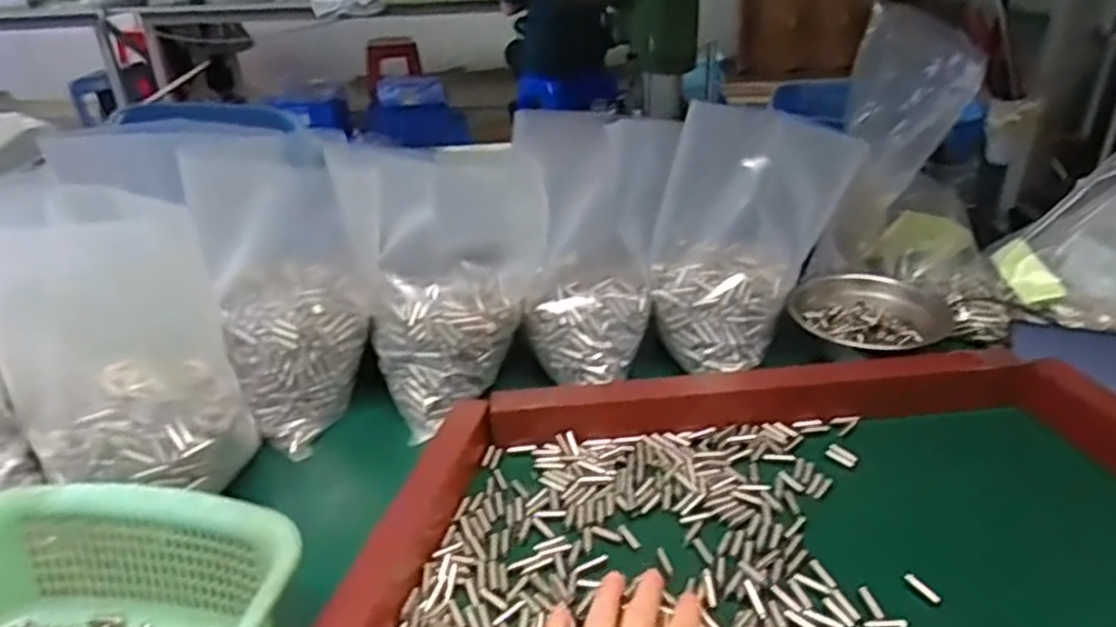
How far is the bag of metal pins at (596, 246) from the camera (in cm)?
58.0
